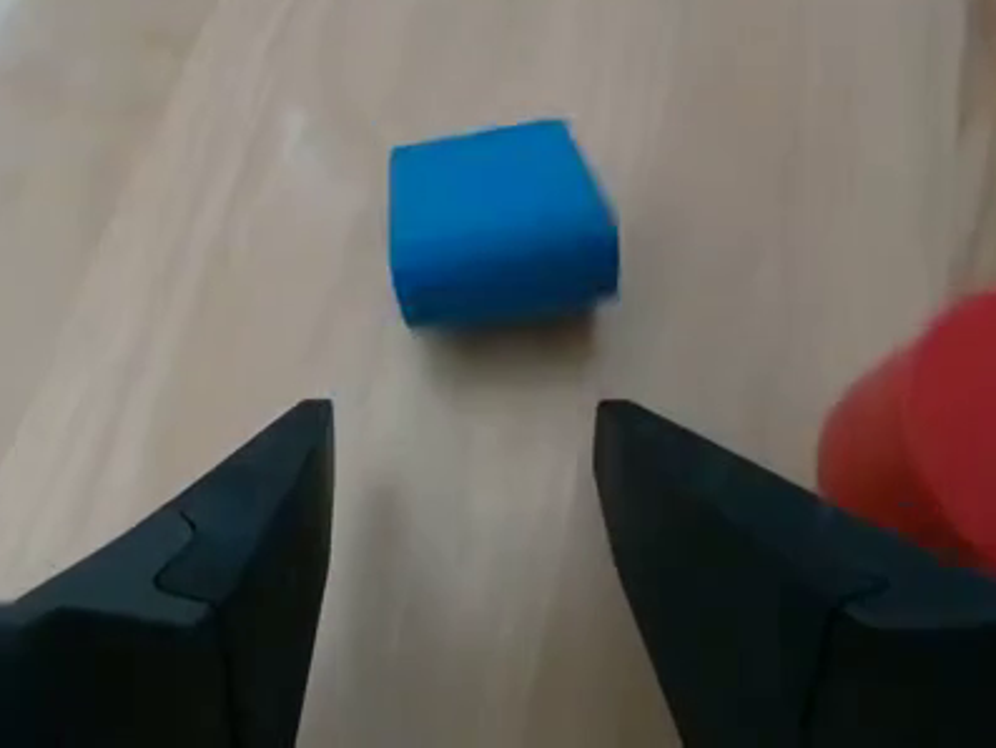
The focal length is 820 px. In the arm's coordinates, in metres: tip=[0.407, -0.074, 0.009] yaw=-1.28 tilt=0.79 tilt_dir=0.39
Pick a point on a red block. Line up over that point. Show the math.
Red block: pixel (979, 435)
Spot straight below the gripper: (461, 476)
Gap right in the image ≈ 0.057 m
Gap up in the image ≈ -0.005 m (measured parallel to the ground, though from here the point appears above the landing spot)
Image right, in the arm's axes = (cos(yaw), sin(yaw)) = (cos(-1.28), sin(-1.28)) = (0.287, -0.958)
Image up, in the arm's axes = (-sin(yaw), cos(yaw)) = (0.958, 0.287)
Move = gap right × image right + gap up × image up = 0.057 × (0.287, -0.958) + (-0.005) × (0.958, 0.287) = (0.012, -0.056) m
Goal = tip + move = (0.407, -0.074) + (0.012, -0.056) = (0.419, -0.130) m
Length of the move = √(0.012² + (-0.056)²) = 0.057 m
Lined up before the move (within 0.02 m)? 0.057 ≥ 0.02, so no
